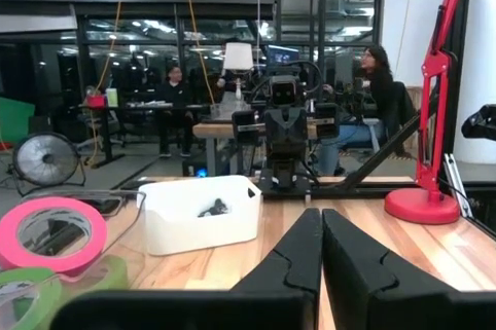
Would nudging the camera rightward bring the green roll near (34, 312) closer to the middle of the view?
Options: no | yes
no
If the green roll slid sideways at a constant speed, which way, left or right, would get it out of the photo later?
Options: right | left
right
